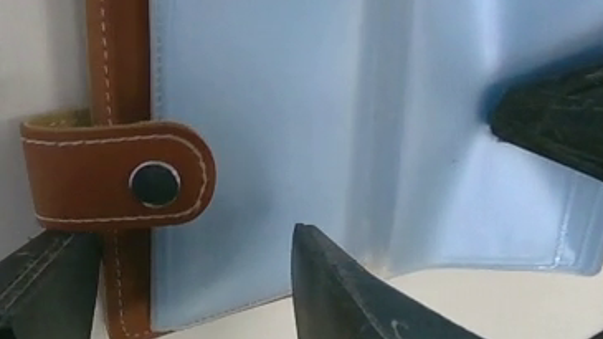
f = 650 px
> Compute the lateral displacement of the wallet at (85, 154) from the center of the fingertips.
left by 0.8 inches
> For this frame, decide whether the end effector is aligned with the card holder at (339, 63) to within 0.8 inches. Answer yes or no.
no
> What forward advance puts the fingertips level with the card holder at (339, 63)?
approx. 1.3 inches
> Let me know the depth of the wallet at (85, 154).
approx. 4.9 inches
